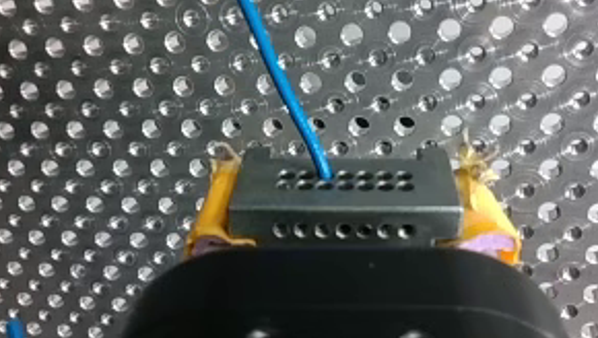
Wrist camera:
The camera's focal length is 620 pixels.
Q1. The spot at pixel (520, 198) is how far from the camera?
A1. 10.3 inches.

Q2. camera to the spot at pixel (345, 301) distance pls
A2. Its depth is about 3.2 inches.

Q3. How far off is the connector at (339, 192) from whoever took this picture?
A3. Estimated at 5.0 inches.

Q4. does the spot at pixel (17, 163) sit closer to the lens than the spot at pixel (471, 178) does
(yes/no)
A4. no

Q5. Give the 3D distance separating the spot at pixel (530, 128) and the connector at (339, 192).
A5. They're about 5.9 inches apart.

